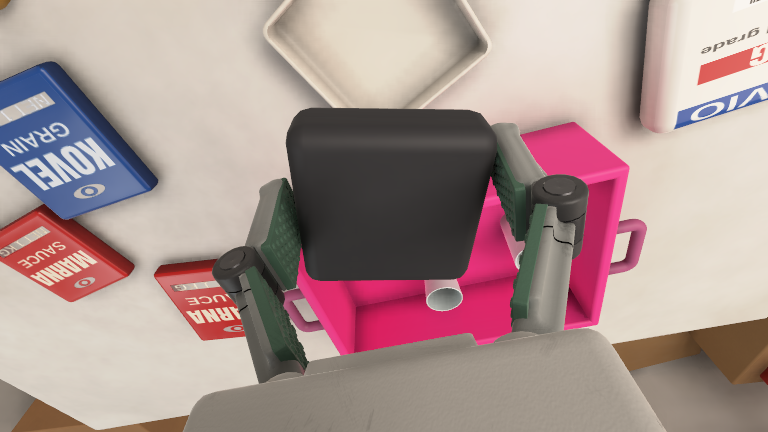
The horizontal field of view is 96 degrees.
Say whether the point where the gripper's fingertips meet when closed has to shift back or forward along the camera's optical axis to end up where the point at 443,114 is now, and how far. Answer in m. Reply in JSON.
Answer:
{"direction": "back", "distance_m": 0.024}

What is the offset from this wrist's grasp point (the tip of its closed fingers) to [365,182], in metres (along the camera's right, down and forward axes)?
(-0.009, 0.002, -0.027)

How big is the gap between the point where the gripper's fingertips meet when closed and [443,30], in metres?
0.320

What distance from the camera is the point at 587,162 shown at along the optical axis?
15.60 inches

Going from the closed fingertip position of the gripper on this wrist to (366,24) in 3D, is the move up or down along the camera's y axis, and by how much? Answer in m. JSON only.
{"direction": "up", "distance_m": 0.203}

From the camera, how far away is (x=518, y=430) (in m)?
0.048

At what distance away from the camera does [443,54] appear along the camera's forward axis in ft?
1.360

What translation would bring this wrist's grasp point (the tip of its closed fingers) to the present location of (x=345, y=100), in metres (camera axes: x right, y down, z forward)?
(-0.052, -0.133, 0.284)

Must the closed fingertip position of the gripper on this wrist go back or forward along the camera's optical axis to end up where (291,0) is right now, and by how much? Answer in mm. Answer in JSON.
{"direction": "forward", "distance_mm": 185}

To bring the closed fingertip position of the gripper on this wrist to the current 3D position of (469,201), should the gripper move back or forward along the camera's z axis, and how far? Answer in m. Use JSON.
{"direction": "back", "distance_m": 0.020}

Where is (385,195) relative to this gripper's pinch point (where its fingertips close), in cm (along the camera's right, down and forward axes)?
(-0.2, 0.7, -2.3)

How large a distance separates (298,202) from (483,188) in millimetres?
74

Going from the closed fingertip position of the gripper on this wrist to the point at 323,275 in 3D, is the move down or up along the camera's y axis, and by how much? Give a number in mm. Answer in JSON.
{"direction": "down", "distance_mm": 43}

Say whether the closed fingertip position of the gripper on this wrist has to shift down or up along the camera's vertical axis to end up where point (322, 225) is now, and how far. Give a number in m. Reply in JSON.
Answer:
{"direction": "down", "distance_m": 0.019}

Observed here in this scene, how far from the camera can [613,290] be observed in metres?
0.701

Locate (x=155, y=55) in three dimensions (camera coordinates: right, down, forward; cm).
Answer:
(-27.1, -19.0, 40.8)

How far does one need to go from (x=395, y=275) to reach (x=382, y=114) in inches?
2.91

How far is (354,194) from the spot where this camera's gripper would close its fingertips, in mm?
28

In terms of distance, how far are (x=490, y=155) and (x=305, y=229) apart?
7.9cm

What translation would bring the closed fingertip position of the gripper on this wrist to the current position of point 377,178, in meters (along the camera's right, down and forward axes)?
(-0.005, 0.001, -0.028)
